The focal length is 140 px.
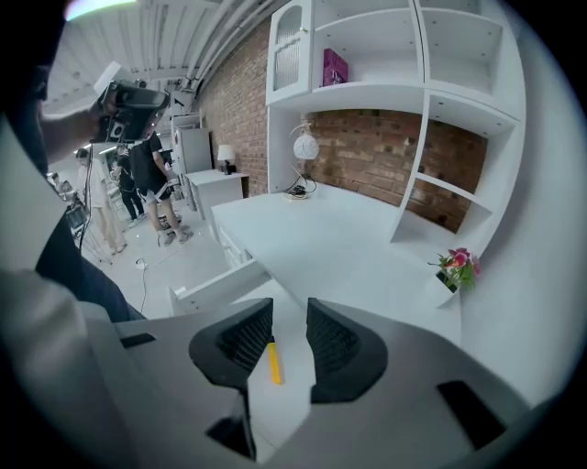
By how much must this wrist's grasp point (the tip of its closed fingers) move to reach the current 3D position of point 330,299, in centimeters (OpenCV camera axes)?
(8.3, 8.4, 16.1)

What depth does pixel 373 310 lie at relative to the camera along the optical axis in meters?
0.242

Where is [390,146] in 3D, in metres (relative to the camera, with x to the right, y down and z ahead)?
(0.476, -0.434, 0.534)

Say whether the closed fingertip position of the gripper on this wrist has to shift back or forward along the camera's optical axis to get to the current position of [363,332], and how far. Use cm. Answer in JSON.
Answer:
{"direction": "back", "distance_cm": 4.7}

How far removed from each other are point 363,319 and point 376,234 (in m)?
0.520

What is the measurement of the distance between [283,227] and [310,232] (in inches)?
3.93

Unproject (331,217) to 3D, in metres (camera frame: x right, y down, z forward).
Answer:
(0.167, -0.072, 0.603)

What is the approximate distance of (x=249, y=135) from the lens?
1.300 m

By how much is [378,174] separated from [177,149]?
3293 mm

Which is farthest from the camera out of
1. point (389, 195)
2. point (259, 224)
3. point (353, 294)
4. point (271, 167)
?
point (271, 167)

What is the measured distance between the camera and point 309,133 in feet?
2.060

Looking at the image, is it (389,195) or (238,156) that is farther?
(238,156)

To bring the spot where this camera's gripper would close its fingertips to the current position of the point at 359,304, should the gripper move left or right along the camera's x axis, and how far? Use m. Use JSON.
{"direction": "right", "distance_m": 0.146}

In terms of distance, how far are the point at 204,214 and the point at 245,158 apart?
117.2 cm

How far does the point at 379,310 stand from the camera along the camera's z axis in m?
0.241

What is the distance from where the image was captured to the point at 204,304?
0.346 metres

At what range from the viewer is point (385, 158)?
57.5cm

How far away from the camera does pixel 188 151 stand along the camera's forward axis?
1.865 m

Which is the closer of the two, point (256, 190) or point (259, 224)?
point (259, 224)

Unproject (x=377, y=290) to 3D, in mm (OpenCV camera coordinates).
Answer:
(197, 136, 284)

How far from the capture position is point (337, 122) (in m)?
0.662

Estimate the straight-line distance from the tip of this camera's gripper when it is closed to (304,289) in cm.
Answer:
19.6

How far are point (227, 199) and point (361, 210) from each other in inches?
57.42

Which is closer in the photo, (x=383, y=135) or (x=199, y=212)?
(x=383, y=135)

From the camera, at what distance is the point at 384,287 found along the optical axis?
29.2cm

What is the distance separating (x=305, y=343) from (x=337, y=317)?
1.038ft

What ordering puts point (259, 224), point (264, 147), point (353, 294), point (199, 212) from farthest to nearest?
1. point (199, 212)
2. point (264, 147)
3. point (259, 224)
4. point (353, 294)
